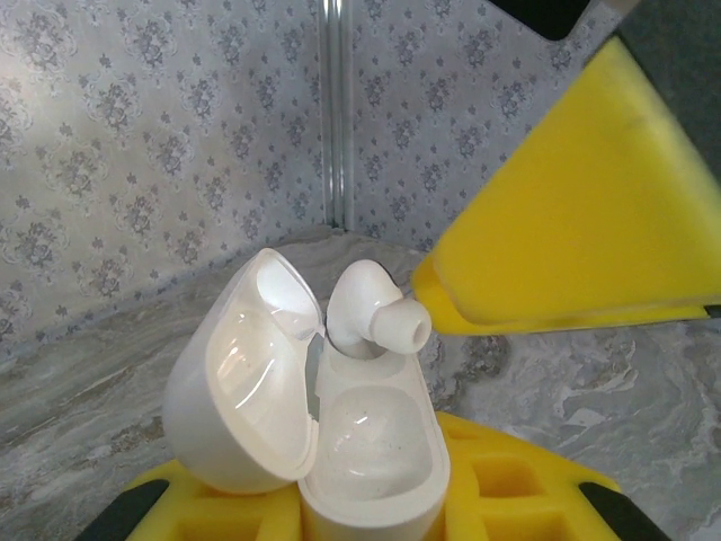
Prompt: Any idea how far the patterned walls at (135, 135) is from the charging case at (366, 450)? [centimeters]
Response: 56.7

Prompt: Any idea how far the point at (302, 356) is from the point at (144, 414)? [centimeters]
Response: 37.3

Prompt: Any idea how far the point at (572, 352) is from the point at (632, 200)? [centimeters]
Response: 48.3

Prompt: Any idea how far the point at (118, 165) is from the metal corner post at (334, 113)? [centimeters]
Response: 38.9

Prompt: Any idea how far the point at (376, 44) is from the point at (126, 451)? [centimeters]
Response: 65.5

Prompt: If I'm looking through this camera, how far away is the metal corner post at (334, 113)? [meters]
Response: 0.782

